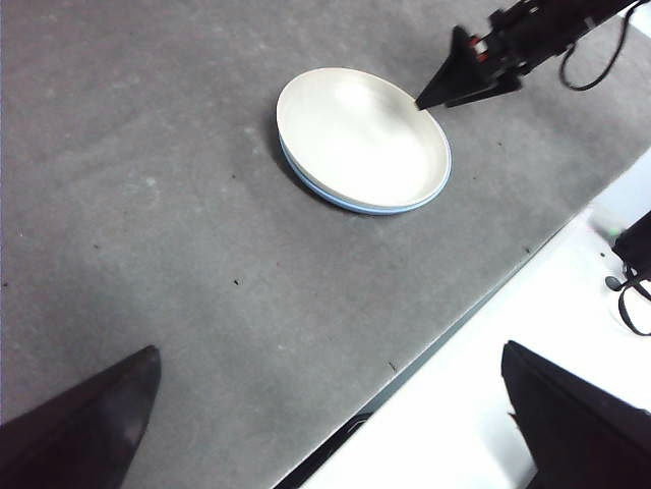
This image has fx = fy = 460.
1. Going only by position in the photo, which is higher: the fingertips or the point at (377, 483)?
the fingertips
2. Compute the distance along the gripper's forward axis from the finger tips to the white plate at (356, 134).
443 millimetres
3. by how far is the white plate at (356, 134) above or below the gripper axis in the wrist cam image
up: 3 millimetres
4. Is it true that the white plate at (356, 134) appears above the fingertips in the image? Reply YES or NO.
YES
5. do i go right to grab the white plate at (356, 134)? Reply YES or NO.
YES
